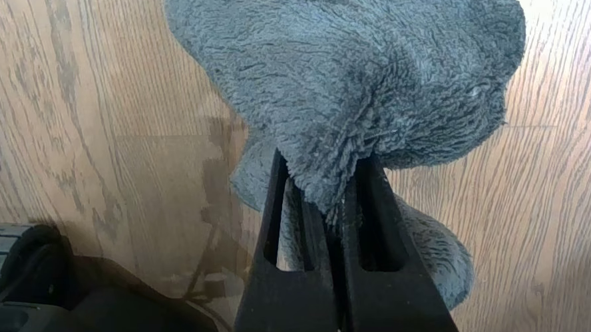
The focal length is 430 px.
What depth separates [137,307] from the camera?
49.8cm

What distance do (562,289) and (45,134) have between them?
0.652 metres

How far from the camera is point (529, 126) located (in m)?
0.452

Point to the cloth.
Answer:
[353, 57]

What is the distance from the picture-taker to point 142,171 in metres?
0.512

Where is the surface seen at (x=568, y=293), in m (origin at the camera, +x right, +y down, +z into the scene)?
(0.338, 0.157, 0.538)

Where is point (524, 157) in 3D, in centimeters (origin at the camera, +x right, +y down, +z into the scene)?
(24.8, -1.0, 46.6)

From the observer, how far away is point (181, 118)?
19.01 inches

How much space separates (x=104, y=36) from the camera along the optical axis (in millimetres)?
451

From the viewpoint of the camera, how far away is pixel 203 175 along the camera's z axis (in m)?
0.509

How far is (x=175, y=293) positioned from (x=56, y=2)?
0.378m

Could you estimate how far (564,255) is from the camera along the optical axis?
0.516 meters

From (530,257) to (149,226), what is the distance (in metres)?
0.466

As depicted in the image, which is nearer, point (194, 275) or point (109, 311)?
point (109, 311)

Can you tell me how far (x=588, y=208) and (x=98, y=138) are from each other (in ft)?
1.860

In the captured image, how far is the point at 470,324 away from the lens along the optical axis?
56.3 centimetres
